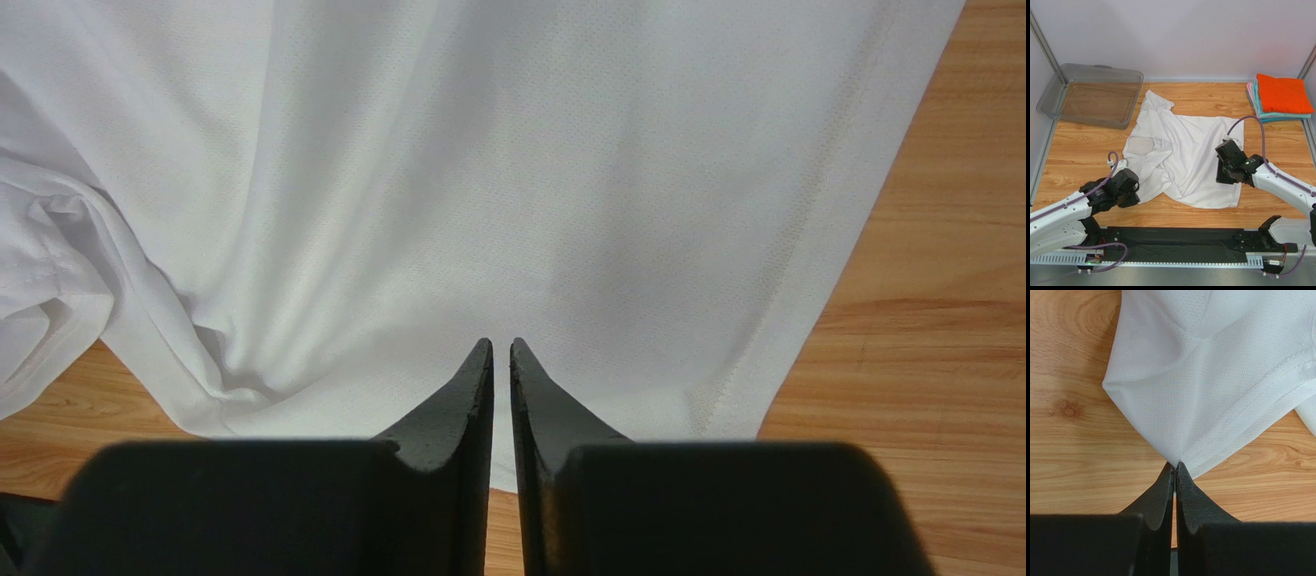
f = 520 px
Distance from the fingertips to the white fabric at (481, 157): 6.7 cm.
